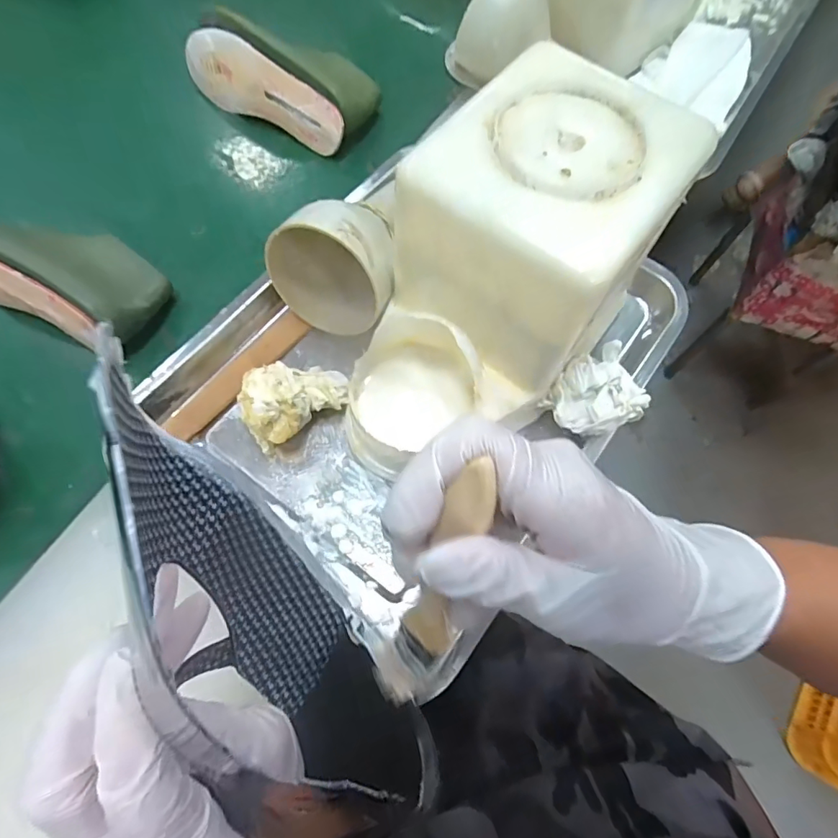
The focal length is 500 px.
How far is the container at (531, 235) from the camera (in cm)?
32.4
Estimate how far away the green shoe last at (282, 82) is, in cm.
55.1
